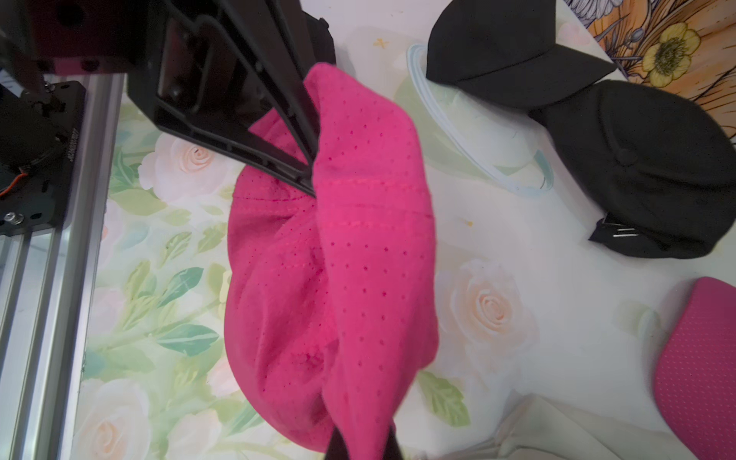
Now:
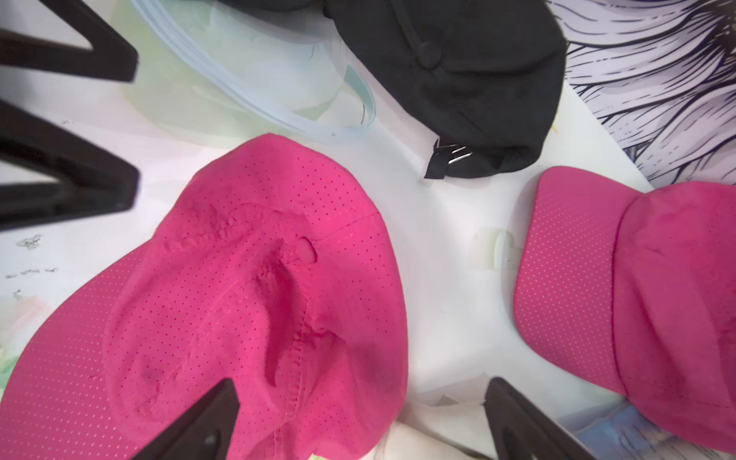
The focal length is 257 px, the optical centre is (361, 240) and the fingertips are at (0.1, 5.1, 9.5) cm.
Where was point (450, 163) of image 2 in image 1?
[615, 236]
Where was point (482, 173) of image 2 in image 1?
[644, 252]
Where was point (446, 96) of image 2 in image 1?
[631, 187]
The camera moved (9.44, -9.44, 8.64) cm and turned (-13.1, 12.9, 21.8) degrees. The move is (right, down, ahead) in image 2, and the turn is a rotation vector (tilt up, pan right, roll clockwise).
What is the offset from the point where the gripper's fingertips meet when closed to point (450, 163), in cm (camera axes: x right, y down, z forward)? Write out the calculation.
Match in image 1: (615, 236)
Lens distortion: small
Corrected for the turn = (615, 236) rotated by (13.1, -12.9, -21.8) degrees = (506, 107)
Parallax in x = 506 - 450 = 56 px
Pixels from centre = 506 - 361 = 145 px
Depth = (focal length * move right - pixels from centre * move ahead) / parallax = (257 * 9.44 - 145 * 8.64) / 56 = (2426.08 - 1252.8) / 56 = 1173.28 / 56 = 21.0 cm
Right of the camera ≈ 7.3 cm
Down from the camera ≈ -5.9 cm
From the fingertips = (right, down, depth) - fingertips = (7.3, -5.9, 21.0) - (0.1, 5.1, 9.5) = (7.2, -11.0, 11.5) cm
If I closed now, would that point be between the fingertips? no
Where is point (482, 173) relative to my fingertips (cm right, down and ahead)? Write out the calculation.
Match in image 1: (644, 252)
Lens distortion: small, but non-square pixels can throw off triangulation
Depth ≈ 20.7 cm
Right of the camera ≈ 9.8 cm
Down from the camera ≈ -5.0 cm
From the fingertips = (right, down, depth) - fingertips = (9.8, -5.0, 20.7) - (0.1, 5.1, 9.5) = (9.7, -10.1, 11.2) cm
If I closed now, would that point be between the fingertips? no
